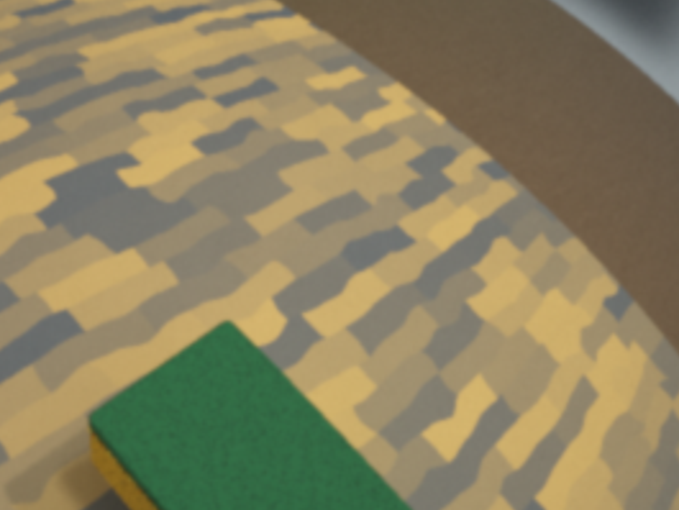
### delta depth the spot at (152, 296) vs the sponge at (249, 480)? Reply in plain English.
Roughly 7.6 cm farther from the camera.

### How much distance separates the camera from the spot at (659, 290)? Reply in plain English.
Its depth is about 210.4 cm.

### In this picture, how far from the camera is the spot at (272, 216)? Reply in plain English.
About 29.8 cm.

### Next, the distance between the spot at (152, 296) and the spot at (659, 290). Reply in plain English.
It comes to 229.9 cm.

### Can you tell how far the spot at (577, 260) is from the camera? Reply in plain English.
Looks like 37.2 cm.

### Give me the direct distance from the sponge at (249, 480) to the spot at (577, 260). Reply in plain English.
About 28.4 cm.

